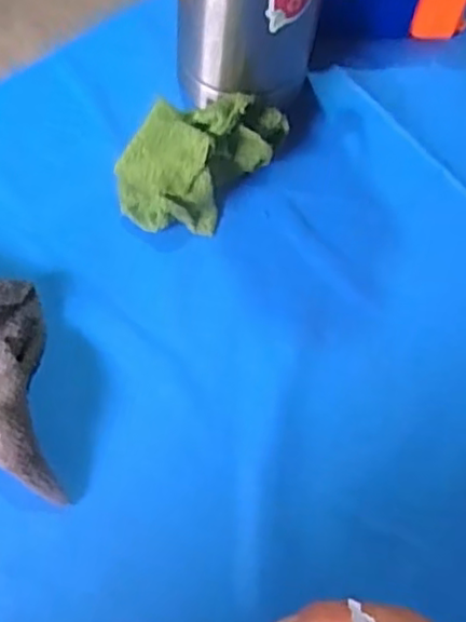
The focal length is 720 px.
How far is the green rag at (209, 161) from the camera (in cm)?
40.2
